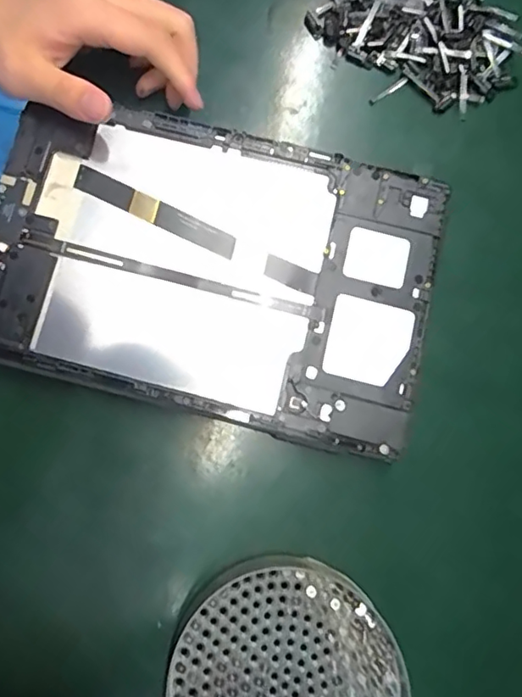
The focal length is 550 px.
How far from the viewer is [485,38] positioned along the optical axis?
1.094 ft

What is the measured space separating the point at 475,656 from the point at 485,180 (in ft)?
0.86

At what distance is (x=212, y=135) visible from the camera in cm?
29.6

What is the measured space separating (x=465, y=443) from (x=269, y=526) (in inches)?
4.67

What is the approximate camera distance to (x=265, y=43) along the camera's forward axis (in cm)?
33.7

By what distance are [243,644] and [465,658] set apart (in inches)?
4.84

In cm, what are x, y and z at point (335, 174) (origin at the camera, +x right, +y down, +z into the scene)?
(4.1, -9.8, 30.1)

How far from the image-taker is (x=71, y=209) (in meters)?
0.29

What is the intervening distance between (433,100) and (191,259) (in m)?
0.18

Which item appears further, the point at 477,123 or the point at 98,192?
the point at 477,123

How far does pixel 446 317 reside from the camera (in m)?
0.34

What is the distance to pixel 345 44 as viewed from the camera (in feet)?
1.08

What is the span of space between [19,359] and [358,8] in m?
0.29

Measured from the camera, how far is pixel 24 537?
30.6 cm

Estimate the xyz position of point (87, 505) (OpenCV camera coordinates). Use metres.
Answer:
(-0.096, 0.083, 0.308)

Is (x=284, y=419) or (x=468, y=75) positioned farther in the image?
(x=468, y=75)

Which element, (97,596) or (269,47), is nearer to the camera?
(97,596)

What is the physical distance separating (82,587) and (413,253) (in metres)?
0.25

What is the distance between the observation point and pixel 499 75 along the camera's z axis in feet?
1.10

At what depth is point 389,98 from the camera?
0.33m

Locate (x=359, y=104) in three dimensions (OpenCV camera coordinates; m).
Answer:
(0.061, -0.155, 0.338)
